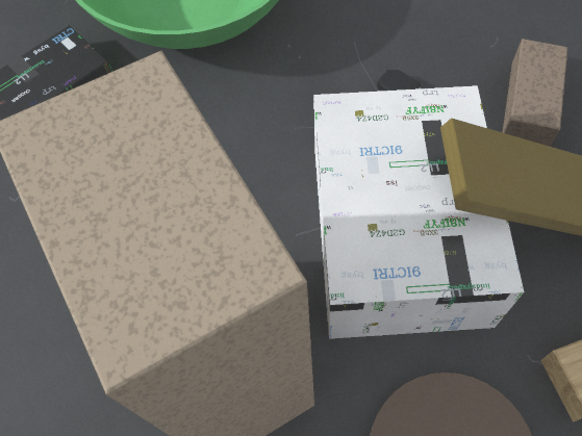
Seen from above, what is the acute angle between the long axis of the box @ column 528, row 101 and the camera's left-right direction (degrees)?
75°.
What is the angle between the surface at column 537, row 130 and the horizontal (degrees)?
89°.
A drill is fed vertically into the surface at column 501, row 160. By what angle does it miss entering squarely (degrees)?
28°.
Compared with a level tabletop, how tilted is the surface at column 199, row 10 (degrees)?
0°.
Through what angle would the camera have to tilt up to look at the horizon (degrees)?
63°.
